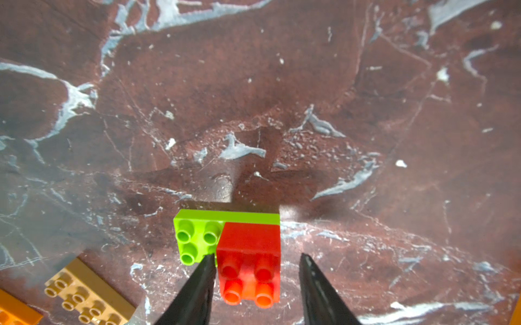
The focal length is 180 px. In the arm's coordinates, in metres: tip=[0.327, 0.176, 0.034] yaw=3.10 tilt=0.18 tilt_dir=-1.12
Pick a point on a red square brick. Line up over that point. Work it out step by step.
Red square brick: pixel (250, 264)
Spot straight below the gripper: (257, 263)
Error right in the image: about -0.003 m
Error up in the image: about 0.004 m
Image right, in the arm's axes = (cos(yaw), sin(yaw)) = (cos(3.10), sin(3.10)) = (-0.999, 0.042)
Image up, in the arm's axes = (-sin(yaw), cos(yaw)) = (-0.042, -0.999)
Move = error right * image right + error up * image up = -0.003 * (-0.999, 0.042) + 0.004 * (-0.042, -0.999) = (0.003, -0.004) m
Target = tip + move = (0.327, 0.176) + (0.003, -0.004) = (0.330, 0.172) m
Length of the move = sqrt(0.003^2 + (-0.004)^2) = 0.005 m
Already lined up (within 0.02 m)? 0.005 < 0.02, so yes
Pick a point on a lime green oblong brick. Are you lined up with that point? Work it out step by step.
Lime green oblong brick: pixel (197, 233)
Spot straight below the gripper: (257, 263)
Error right in the image: about -0.035 m
Error up in the image: about 0.007 m
Image right, in the arm's axes = (cos(yaw), sin(yaw)) = (cos(3.10), sin(3.10)) = (-0.999, 0.042)
Image up, in the arm's axes = (-sin(yaw), cos(yaw)) = (-0.042, -0.999)
Move = error right * image right + error up * image up = -0.035 * (-0.999, 0.042) + 0.007 * (-0.042, -0.999) = (0.035, -0.008) m
Target = tip + move = (0.327, 0.176) + (0.035, -0.008) = (0.362, 0.168) m
Length of the move = sqrt(0.035^2 + (-0.008)^2) = 0.036 m
Lined up (within 0.02 m)? 0.036 >= 0.02, so no
